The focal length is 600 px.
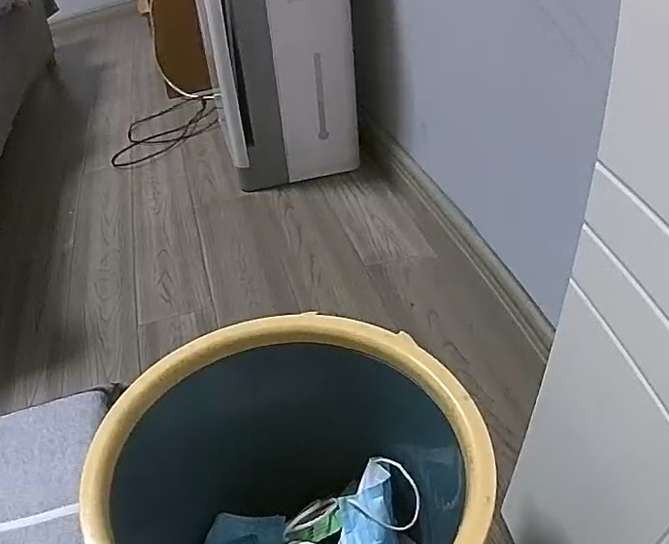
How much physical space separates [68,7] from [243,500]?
313.5 centimetres

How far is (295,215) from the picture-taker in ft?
3.48

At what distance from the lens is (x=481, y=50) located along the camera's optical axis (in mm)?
712

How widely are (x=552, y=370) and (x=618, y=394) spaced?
0.09 metres

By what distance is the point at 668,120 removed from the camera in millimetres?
257

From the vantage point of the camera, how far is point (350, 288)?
890 mm

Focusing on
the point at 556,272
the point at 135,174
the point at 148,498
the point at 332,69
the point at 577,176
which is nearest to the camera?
the point at 148,498

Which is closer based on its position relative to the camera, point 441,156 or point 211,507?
point 211,507

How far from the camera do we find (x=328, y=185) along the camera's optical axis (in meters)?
1.14

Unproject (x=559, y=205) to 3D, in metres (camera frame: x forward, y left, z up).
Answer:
(0.628, -0.246, 0.082)

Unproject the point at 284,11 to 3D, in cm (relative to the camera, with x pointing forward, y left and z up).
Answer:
(94.8, 8.0, 44.9)

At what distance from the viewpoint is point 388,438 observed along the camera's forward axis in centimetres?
45.8

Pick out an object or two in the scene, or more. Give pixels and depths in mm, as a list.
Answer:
- blue face mask (377,518): 438 mm
- plank floor (255,251): 980 mm

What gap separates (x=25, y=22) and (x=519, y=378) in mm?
1832

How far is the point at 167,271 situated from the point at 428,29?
560 mm

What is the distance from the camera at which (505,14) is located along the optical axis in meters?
0.64

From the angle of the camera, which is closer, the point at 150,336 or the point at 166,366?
the point at 166,366

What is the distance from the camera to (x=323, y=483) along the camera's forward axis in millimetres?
519
